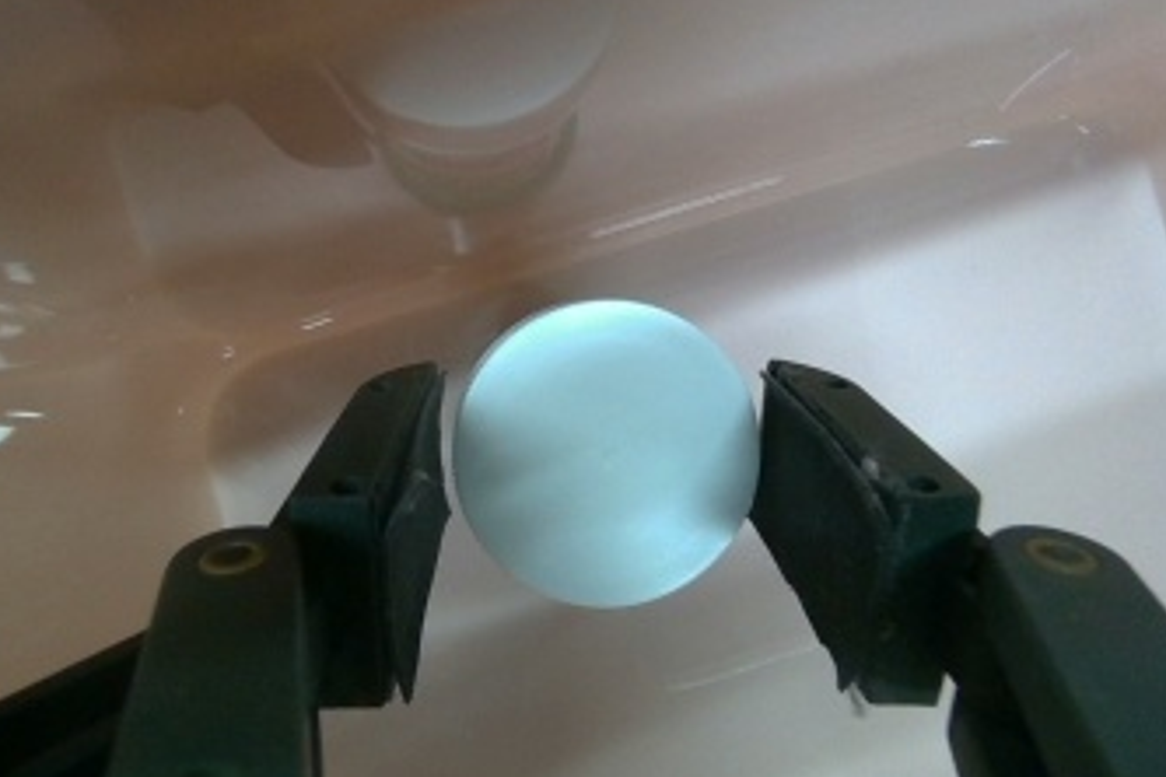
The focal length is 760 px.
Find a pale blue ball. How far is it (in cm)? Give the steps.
Pixel: (607, 456)
Endpoints: (453, 455), (758, 455)
Apparent size = 758 − 453 = 305 px
Physical size ≈ 3.3 cm
Distance from the camera = focal length × physical size / apparent size = 760 × 3.3 / 305 = 8.2 cm
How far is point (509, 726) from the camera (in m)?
0.15
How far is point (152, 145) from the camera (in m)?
0.14
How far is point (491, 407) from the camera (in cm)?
8.0
